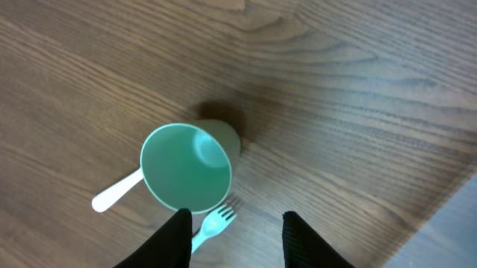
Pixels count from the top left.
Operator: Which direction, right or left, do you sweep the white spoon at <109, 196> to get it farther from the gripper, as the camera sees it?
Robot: left
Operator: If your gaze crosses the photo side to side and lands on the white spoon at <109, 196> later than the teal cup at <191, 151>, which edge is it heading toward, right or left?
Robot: left
